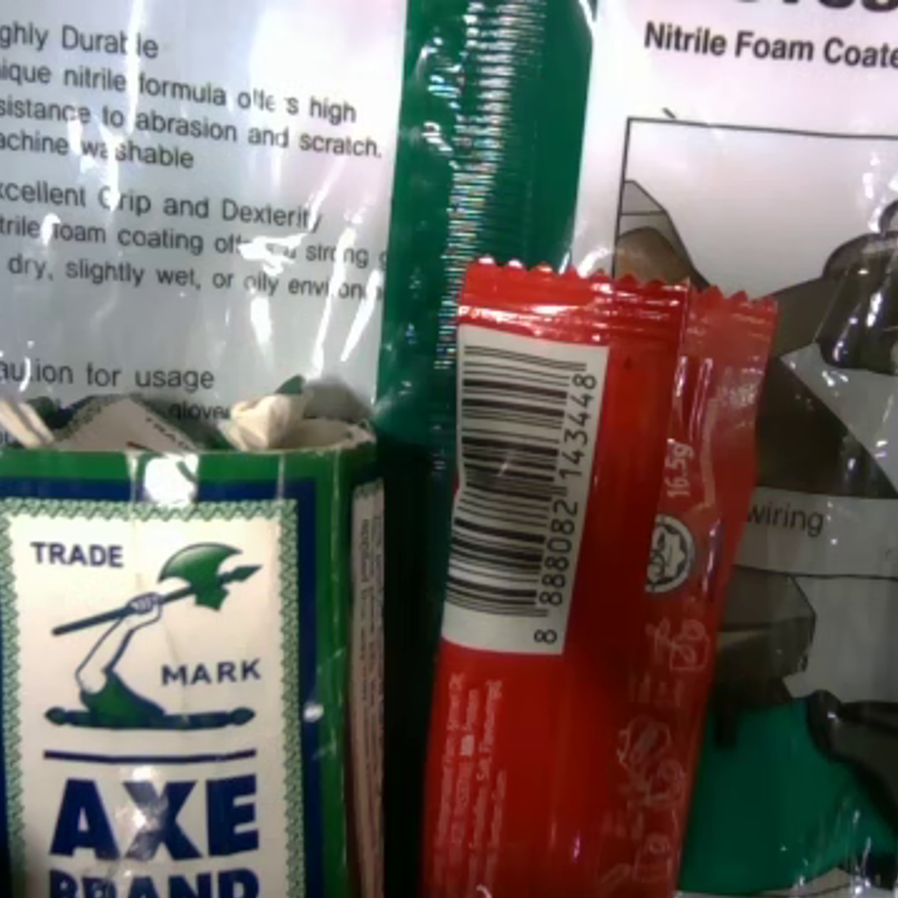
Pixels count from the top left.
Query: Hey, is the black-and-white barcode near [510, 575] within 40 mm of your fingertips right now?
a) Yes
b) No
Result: a
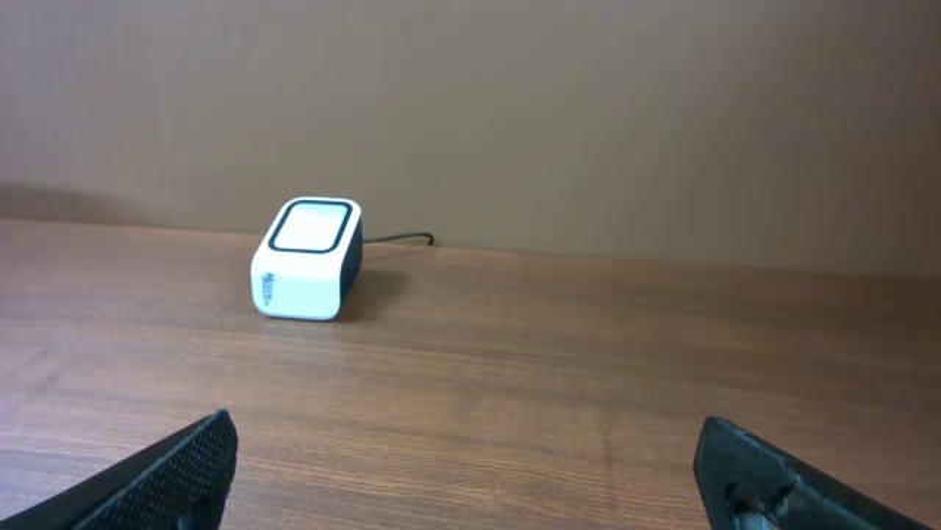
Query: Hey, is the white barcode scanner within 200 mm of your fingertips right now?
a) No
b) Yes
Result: a
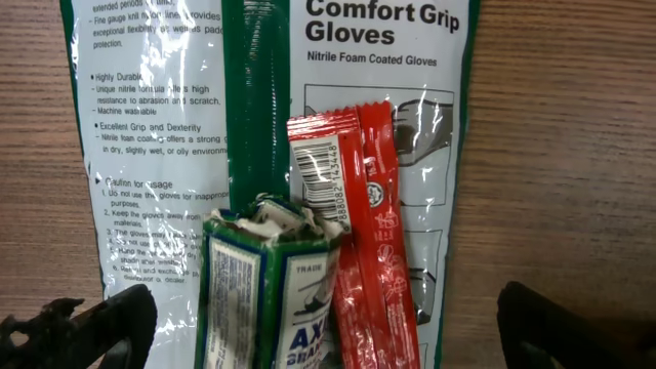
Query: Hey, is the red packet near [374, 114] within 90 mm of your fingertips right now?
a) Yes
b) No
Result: a
